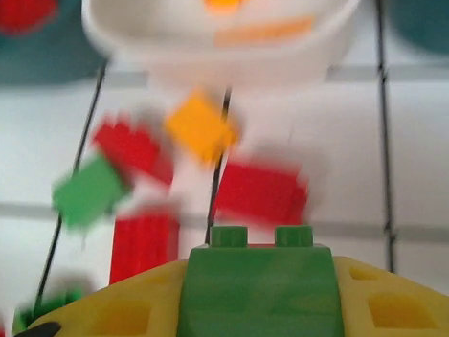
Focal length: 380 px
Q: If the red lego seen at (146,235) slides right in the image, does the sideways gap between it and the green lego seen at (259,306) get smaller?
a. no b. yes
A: b.
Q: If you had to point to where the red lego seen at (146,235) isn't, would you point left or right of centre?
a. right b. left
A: a.
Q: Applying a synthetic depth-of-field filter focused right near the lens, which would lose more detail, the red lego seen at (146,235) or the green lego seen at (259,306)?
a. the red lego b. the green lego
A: a.
